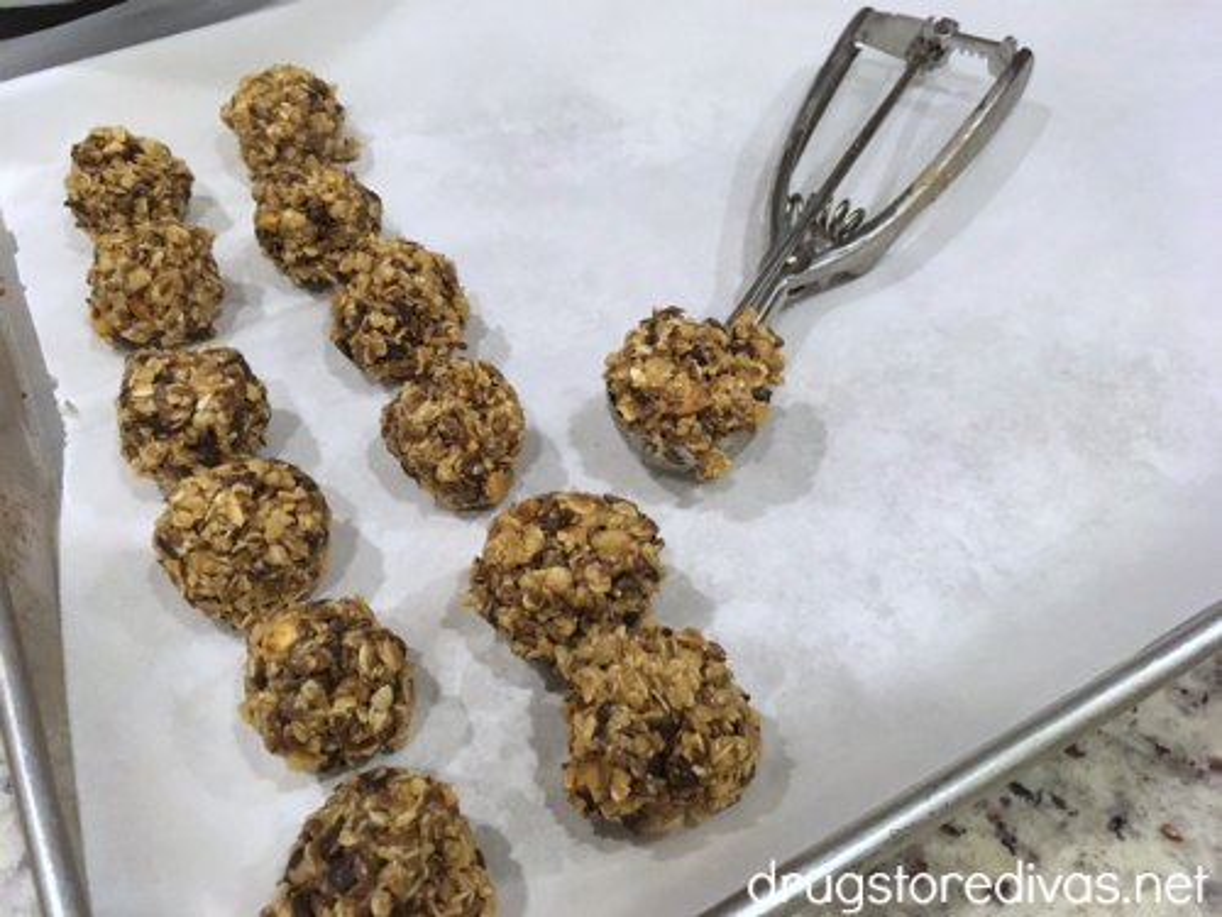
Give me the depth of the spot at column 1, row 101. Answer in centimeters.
55.9 cm
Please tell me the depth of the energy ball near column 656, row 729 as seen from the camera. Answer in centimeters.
40.8 cm
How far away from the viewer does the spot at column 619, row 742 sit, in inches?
16.0 in
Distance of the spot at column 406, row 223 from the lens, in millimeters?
554 mm
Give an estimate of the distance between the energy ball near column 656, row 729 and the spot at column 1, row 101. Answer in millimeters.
295 mm
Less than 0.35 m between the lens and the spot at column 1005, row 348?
no
